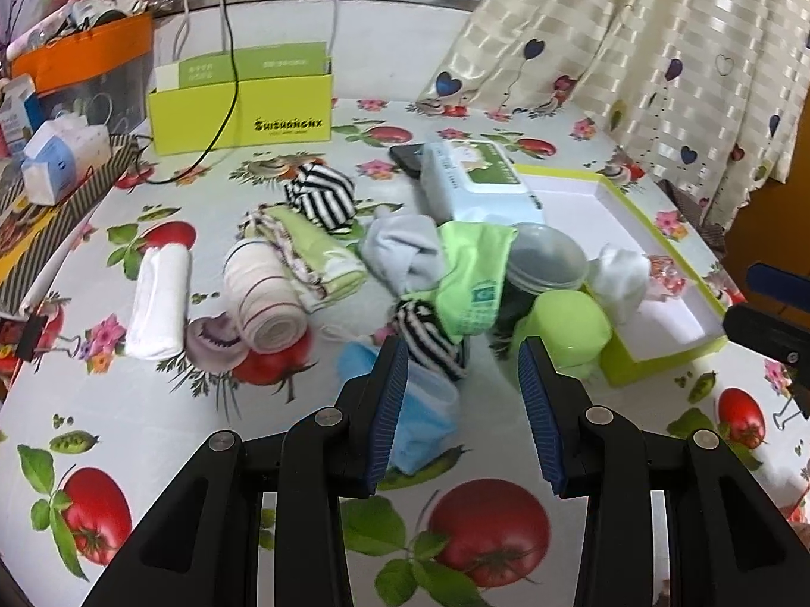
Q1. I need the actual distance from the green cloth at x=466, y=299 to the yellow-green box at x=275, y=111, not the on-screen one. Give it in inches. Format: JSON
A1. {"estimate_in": 14.7}

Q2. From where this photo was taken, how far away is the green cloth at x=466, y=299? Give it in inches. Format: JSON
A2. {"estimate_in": 9.6}

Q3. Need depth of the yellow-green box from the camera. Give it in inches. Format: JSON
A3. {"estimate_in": 16.3}

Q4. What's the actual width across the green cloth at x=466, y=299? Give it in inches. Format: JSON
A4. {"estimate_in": 1.6}

